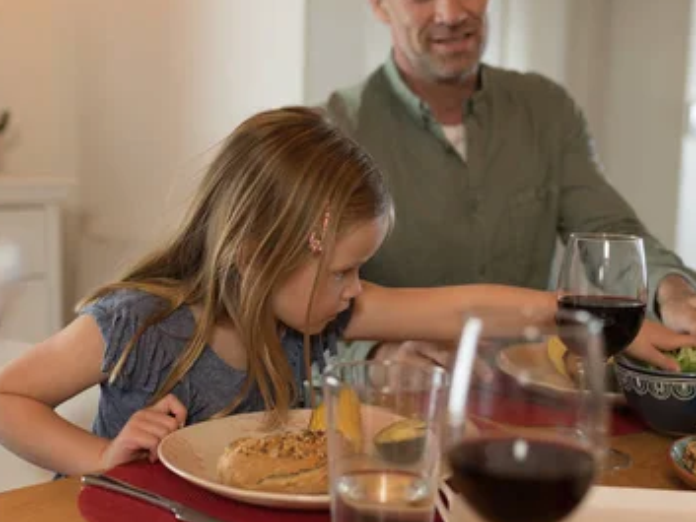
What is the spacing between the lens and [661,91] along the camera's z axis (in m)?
3.65

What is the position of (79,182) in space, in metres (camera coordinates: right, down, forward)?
(-0.92, -0.27, 3.55)

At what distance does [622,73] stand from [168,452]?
3152 millimetres

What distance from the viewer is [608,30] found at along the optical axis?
3.79 m

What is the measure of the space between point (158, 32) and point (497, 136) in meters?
1.30

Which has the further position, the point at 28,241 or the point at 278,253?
the point at 28,241

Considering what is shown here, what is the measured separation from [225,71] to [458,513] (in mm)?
2240

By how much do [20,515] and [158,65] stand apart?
95.8 inches

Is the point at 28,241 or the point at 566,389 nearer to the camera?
the point at 566,389

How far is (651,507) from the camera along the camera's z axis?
88cm

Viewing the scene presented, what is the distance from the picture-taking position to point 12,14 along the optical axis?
11.0 feet

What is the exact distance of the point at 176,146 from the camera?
311 cm

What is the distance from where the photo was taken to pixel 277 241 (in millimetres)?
1309

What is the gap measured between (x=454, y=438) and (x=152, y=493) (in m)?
0.38

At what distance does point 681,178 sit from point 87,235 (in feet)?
6.85

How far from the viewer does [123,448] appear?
1039mm

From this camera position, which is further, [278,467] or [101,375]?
[101,375]

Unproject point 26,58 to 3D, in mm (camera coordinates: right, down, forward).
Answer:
(-1045, -660, 3396)

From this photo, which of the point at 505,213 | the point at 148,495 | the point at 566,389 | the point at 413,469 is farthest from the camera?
the point at 505,213

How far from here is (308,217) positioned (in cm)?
131

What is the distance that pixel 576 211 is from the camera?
7.38 ft

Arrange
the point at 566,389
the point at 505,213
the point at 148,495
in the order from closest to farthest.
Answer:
the point at 566,389 < the point at 148,495 < the point at 505,213

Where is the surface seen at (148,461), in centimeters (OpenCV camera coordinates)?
(-20, 20, 102)
